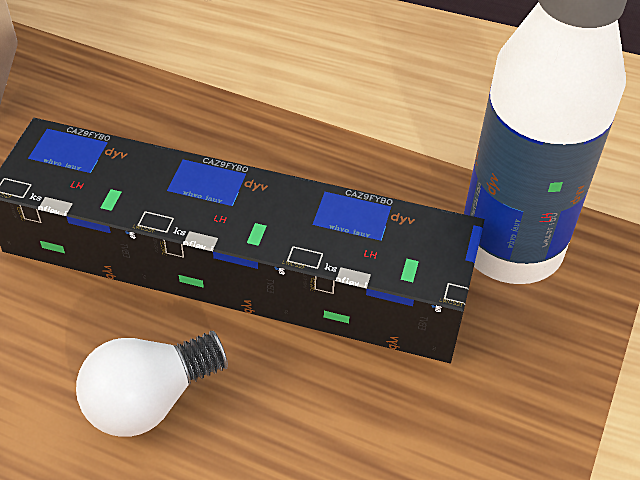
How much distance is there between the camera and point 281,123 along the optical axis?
49.1 cm

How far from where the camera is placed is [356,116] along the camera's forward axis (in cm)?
49.6

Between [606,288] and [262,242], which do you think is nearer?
[262,242]

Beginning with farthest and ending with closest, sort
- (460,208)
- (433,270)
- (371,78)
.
1. (371,78)
2. (460,208)
3. (433,270)

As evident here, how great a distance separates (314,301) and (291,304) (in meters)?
0.012

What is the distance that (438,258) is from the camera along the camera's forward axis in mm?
390

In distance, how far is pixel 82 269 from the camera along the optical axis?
42.9cm

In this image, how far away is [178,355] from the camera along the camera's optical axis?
1.226 feet

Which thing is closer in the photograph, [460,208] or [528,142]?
[528,142]

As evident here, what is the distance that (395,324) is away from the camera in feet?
1.294

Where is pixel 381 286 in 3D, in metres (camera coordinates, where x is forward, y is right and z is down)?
(0.381, 0.024, 0.018)

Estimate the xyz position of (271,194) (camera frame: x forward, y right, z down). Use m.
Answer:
(0.409, -0.020, -0.019)

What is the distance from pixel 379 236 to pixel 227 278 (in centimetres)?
6.5

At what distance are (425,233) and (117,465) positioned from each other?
15.2 centimetres

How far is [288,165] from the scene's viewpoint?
47.4 cm

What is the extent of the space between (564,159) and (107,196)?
185mm

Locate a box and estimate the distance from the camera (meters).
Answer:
(240, 237), 0.395 meters

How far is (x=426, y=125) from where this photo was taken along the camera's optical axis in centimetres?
49.3
